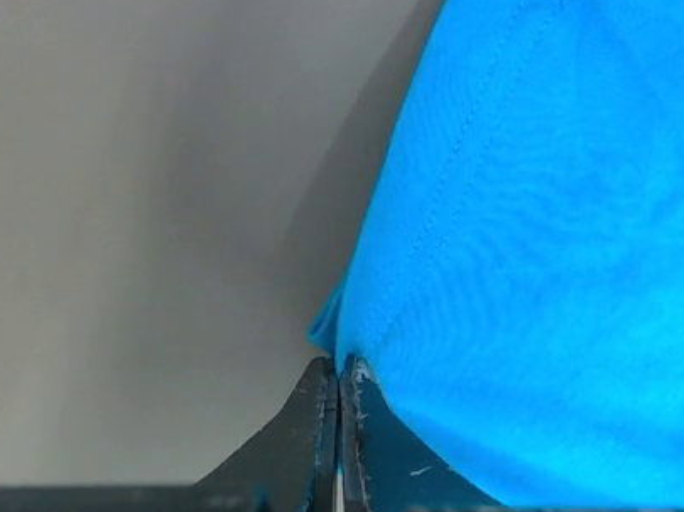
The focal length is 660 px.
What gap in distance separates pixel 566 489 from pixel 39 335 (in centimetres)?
13.5

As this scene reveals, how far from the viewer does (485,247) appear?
156 millimetres

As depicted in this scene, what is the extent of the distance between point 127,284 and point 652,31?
0.432 ft

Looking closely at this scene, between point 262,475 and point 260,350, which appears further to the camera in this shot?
point 260,350

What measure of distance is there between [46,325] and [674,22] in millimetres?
158

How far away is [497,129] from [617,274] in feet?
0.156

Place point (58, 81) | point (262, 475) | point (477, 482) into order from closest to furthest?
point (262, 475) < point (58, 81) < point (477, 482)

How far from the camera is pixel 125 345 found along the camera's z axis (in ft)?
0.500

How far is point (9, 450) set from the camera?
6.05 inches

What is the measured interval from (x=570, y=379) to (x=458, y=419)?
3.1 centimetres

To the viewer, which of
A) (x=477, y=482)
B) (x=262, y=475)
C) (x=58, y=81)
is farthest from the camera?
(x=477, y=482)

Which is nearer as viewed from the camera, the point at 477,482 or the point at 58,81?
the point at 58,81

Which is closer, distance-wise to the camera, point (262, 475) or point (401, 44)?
point (262, 475)

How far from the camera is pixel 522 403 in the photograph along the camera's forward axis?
163mm

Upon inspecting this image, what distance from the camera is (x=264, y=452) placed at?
3.54 inches

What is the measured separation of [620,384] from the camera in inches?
6.57

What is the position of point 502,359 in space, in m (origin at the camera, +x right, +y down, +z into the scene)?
(0.039, 0.025, 0.161)

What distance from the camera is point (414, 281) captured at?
15.5 cm

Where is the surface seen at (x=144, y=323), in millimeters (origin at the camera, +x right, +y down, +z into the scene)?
(-46, 16, 152)

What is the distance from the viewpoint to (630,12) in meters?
0.149

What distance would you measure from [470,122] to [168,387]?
0.093 m

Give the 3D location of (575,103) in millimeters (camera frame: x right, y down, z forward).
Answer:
(53, -34, 152)

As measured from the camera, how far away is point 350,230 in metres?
0.153
